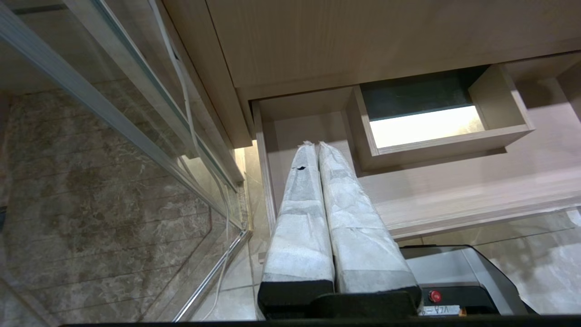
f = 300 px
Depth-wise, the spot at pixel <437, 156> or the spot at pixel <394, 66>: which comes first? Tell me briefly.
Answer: The spot at pixel <394, 66>, I think.
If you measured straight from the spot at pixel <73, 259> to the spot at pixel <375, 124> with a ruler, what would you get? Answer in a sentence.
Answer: The distance is about 106.2 cm.
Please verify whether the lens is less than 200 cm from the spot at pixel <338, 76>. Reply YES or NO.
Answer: YES
